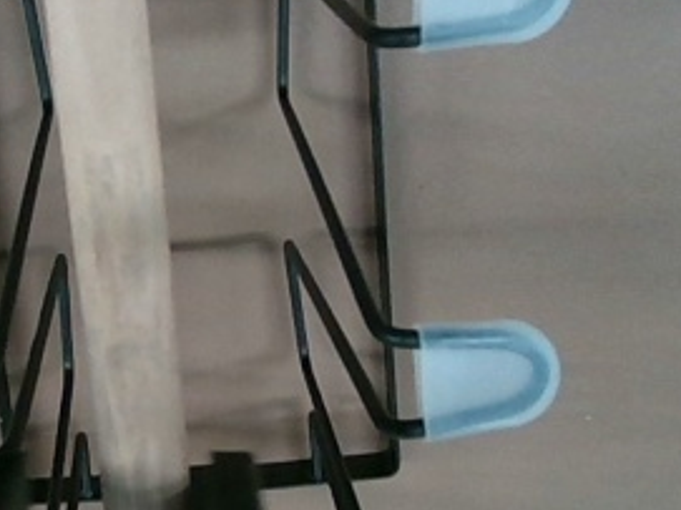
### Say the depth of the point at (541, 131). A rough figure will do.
32 cm.

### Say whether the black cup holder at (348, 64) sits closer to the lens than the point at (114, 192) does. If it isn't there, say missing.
Nope.

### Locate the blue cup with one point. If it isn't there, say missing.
missing

